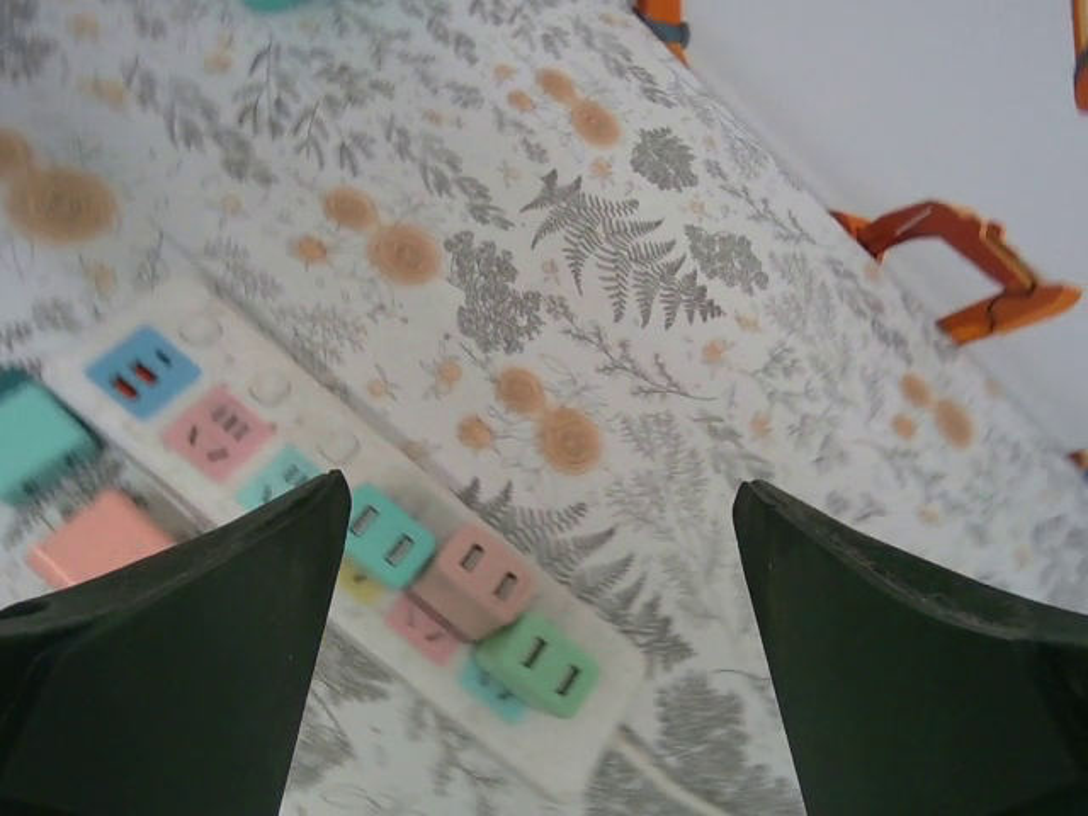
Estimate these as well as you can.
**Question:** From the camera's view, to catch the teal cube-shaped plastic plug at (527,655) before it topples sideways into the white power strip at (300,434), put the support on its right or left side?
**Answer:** left

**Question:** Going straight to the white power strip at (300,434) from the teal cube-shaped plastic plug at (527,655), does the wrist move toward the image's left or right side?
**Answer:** left

